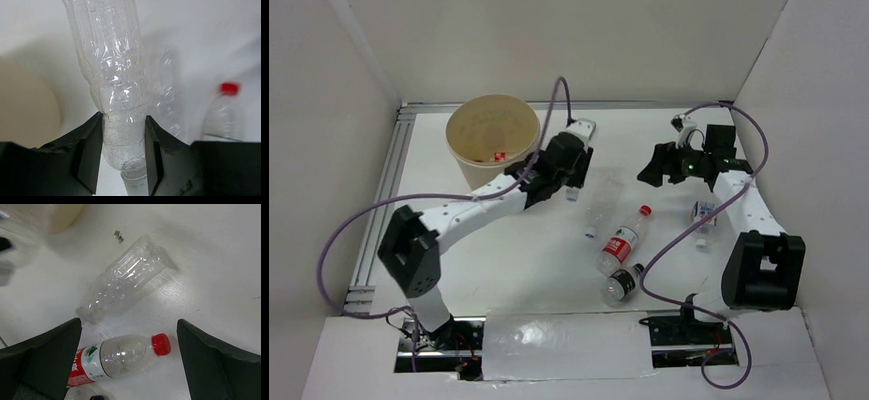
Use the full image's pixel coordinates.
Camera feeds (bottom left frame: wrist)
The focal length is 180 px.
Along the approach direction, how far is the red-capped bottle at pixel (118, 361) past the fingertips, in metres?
about 0.023 metres

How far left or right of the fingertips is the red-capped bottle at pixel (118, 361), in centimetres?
2.1 centimetres left

